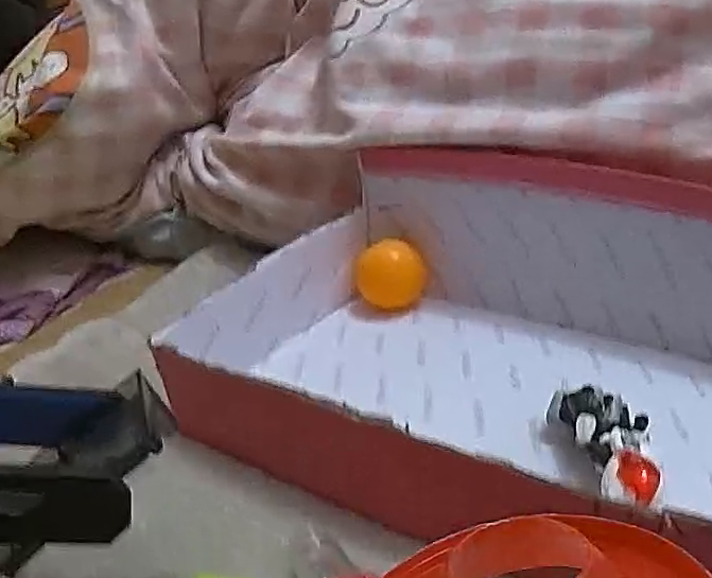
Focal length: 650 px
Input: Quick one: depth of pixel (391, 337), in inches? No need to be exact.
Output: 14 inches
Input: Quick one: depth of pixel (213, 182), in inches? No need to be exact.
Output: 19 inches
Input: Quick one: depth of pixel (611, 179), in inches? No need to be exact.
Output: 11 inches
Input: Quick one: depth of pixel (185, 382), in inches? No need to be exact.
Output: 11 inches
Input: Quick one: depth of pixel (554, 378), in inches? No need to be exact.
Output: 12 inches
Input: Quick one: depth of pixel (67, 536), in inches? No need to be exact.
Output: 5 inches
